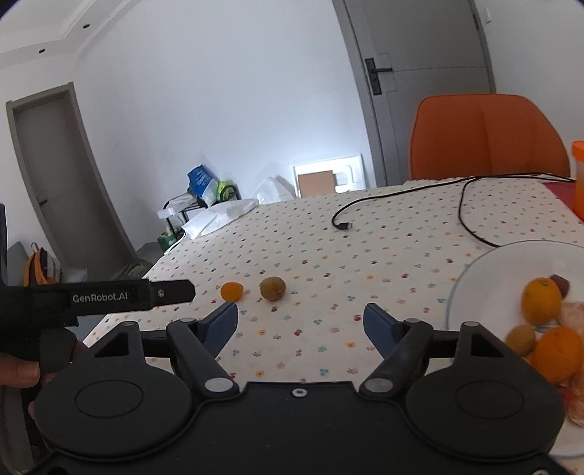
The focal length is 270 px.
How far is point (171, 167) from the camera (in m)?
2.072
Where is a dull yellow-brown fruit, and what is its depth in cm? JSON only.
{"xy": [272, 287], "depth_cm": 29.1}
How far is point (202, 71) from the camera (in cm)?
159.1
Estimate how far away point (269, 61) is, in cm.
147.2
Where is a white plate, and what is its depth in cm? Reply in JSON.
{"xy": [485, 296], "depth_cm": 18.6}
